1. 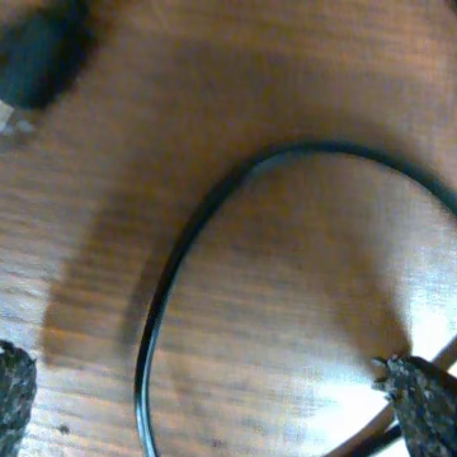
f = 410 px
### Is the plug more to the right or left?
left

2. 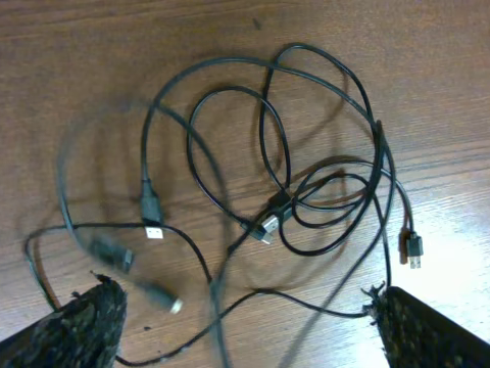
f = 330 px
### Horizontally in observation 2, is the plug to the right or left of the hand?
right

